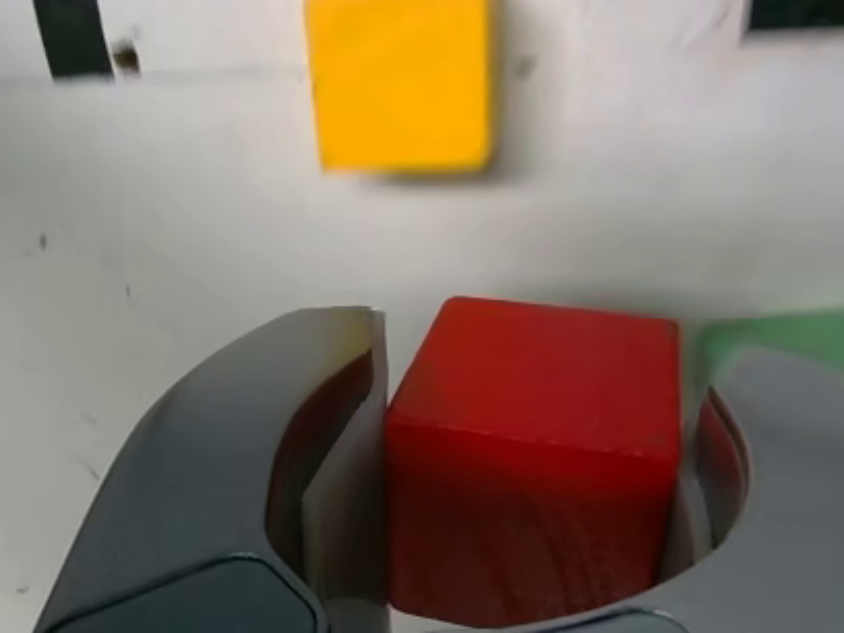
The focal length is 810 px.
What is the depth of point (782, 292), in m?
0.210
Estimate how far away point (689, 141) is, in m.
0.199
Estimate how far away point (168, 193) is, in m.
0.235
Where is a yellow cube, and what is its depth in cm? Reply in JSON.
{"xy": [402, 50], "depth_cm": 18.1}
